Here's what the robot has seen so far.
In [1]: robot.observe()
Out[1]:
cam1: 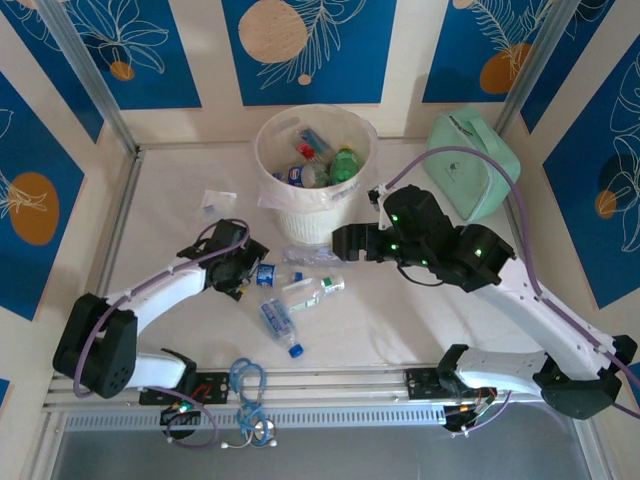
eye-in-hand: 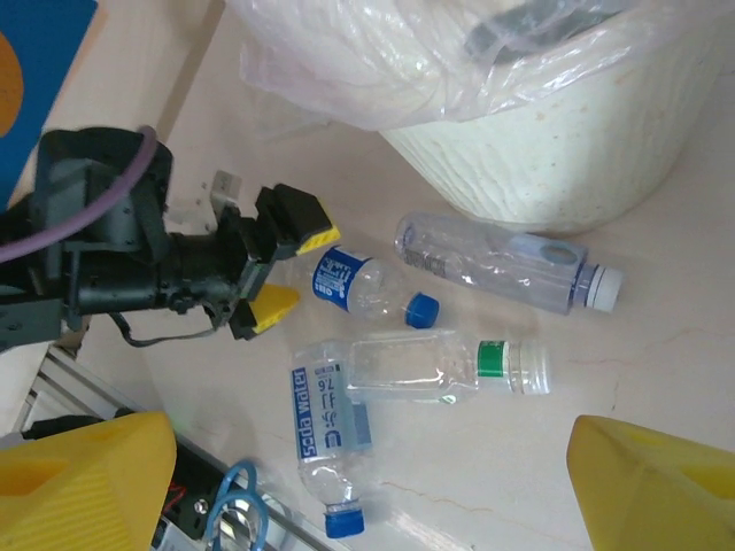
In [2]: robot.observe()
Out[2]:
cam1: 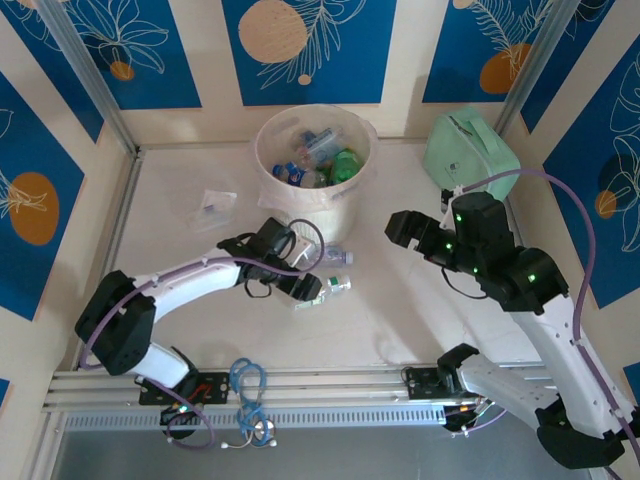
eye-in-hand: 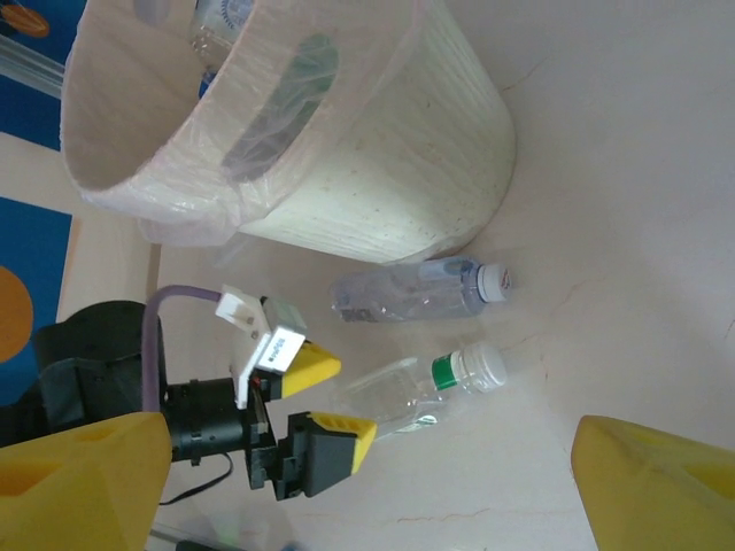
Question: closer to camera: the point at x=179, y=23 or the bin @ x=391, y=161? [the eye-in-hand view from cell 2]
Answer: The bin @ x=391, y=161

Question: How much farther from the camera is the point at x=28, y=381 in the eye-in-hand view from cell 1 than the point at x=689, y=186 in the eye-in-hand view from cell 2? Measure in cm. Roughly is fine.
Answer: 35 cm

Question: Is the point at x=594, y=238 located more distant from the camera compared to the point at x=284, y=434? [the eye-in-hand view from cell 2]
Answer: No

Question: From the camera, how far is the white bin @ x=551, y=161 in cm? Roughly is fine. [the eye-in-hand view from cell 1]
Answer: 25 cm

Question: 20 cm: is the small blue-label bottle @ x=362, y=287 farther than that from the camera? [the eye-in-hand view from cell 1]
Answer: Yes

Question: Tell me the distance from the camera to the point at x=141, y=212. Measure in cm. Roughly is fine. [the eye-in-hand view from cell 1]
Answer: 27 cm

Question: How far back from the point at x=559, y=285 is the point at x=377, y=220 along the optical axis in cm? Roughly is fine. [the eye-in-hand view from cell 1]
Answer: 14 cm

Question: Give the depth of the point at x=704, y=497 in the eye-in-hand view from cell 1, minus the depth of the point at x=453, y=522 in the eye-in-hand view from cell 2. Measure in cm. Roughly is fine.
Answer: -33 cm

